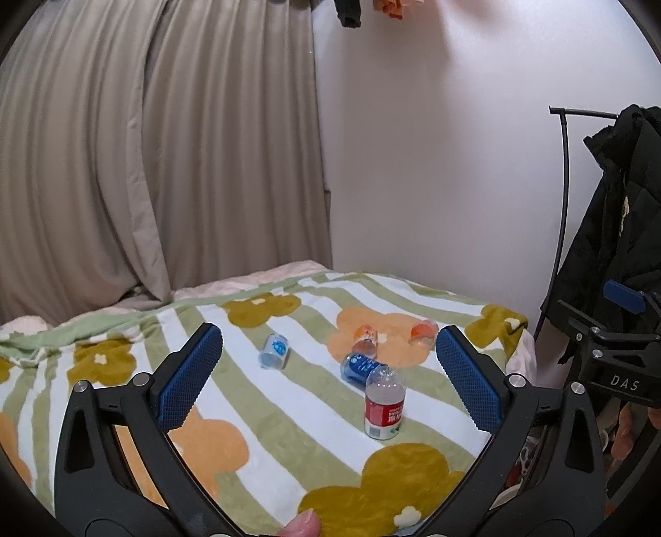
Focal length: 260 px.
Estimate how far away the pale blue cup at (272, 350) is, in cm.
56.8
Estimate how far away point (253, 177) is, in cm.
114.9
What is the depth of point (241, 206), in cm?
114.2
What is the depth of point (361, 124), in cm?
111.9
